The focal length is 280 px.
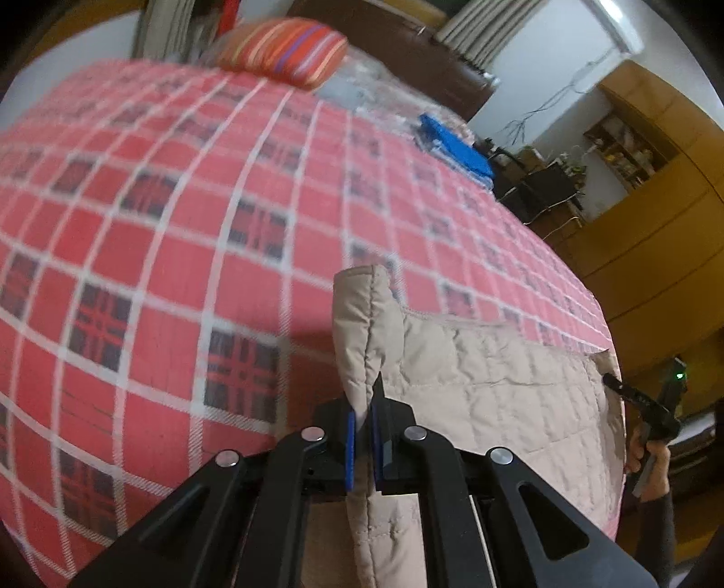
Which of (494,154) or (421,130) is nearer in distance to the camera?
(421,130)

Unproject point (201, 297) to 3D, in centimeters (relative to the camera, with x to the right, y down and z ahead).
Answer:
(-9.5, -0.6, 14.5)

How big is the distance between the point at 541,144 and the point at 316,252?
313.2 centimetres

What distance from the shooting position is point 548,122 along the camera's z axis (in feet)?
6.021

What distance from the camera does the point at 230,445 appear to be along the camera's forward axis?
120 mm

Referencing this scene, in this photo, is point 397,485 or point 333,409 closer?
point 397,485

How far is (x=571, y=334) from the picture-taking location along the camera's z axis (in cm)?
39.6

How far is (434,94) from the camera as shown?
70.66 inches

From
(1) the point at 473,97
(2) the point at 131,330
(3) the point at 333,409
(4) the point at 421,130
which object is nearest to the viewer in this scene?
(3) the point at 333,409

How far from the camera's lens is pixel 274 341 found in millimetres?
157

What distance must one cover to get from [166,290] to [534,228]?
2.477m

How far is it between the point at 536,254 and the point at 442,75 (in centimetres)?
219.4

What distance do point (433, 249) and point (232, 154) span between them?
8.40 inches

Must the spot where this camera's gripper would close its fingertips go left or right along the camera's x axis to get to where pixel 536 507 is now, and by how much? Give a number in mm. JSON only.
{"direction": "right", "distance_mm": 45}

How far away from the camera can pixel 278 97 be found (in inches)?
10.89

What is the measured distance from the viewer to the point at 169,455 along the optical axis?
0.102m

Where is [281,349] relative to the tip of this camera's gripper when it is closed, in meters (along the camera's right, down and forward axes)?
(-0.047, -0.010, 0.026)

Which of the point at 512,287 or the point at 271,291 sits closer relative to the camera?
the point at 271,291

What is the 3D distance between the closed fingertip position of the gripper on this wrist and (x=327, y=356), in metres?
0.043

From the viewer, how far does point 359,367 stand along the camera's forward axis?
10.7cm

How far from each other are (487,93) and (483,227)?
2.379 m

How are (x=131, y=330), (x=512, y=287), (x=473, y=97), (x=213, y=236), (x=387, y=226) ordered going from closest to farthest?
(x=131, y=330) → (x=213, y=236) → (x=387, y=226) → (x=512, y=287) → (x=473, y=97)

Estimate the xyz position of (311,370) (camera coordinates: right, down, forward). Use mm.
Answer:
(-30, 38, 160)

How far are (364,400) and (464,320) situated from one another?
0.174m

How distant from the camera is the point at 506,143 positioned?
7.098ft

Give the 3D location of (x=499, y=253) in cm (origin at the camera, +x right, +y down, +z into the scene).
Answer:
(19.0, -7.3, 34.7)

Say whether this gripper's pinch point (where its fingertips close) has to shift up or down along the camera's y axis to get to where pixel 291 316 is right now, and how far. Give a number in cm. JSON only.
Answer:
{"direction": "up", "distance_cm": 2.9}
